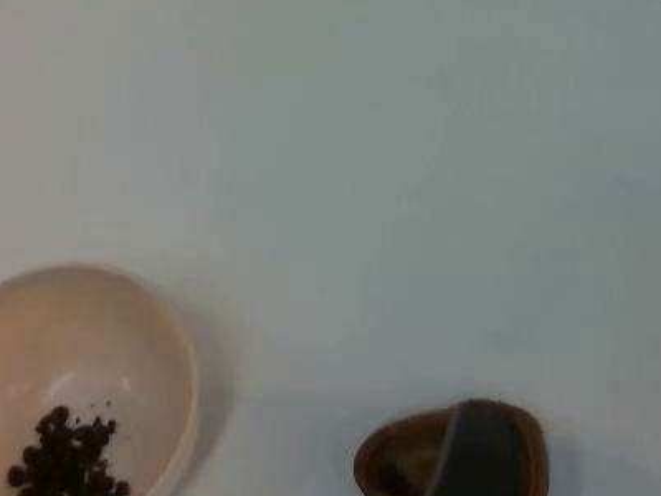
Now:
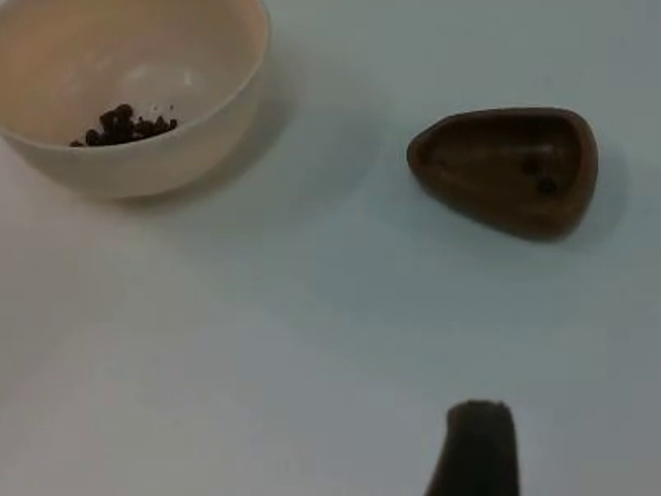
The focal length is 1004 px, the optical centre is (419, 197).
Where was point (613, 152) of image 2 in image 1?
[565, 437]
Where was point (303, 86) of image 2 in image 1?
[242, 363]
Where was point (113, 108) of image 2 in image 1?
[47, 413]
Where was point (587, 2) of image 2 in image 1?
[532, 225]
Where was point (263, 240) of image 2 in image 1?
out of view
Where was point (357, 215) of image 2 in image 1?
out of view
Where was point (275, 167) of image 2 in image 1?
[219, 479]
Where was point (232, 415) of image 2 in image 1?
out of view
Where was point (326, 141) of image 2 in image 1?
[270, 438]
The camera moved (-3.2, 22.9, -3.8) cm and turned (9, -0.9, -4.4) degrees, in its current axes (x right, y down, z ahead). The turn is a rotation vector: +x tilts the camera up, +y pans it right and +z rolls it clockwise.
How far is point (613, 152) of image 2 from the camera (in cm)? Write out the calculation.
In image 1: (565, 437)
Lens distortion: small
Without the rotation = (565, 437) rotated by (-9, 0.9, 4.4) degrees = (563, 624)
Parallax in y = 624 − 152 = 472 px
Pixels from centre = 624 − 197 = 427 px
Depth = (focal length × move down − pixels from centre × move ahead) / parallax = (1004 × 22.9 − 427 × (-3.8)) / 472 = (22991.6 − (-1622.6)) / 472 = 24614.2 / 472 = 52.1 cm
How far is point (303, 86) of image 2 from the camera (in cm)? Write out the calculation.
In image 1: (242, 363)
Lens distortion: small
Without the rotation = (242, 363) rotated by (-9, 0.9, 4.4) degrees = (233, 516)
Parallax in y = 516 − 86 = 430 px
Pixels from centre = 516 − 197 = 319 px
Depth = (focal length × move down − pixels from centre × move ahead) / parallax = (1004 × 22.9 − 319 × (-3.8)) / 430 = (22991.6 − (-1212.2)) / 430 = 24203.8 / 430 = 56.3 cm
